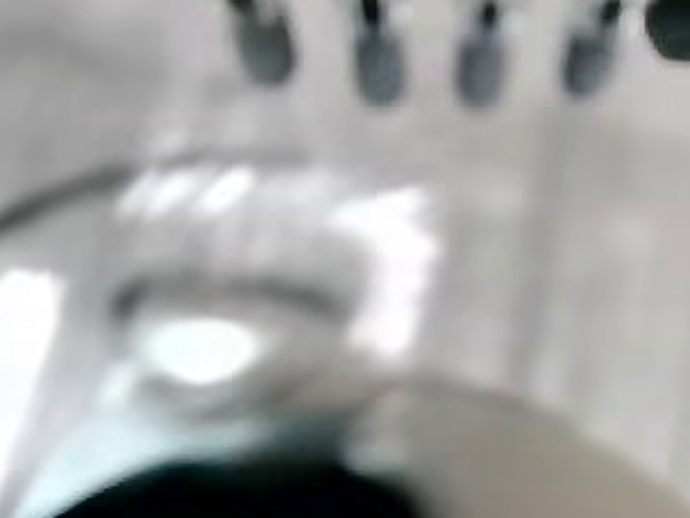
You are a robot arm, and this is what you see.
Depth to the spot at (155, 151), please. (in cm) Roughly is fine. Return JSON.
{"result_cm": 55}
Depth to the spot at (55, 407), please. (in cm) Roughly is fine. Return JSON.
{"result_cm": 55}
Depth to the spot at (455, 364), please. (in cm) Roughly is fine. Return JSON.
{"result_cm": 58}
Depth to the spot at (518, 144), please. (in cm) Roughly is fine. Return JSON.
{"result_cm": 58}
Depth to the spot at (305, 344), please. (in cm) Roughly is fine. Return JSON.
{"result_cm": 57}
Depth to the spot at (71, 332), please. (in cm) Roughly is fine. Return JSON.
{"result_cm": 55}
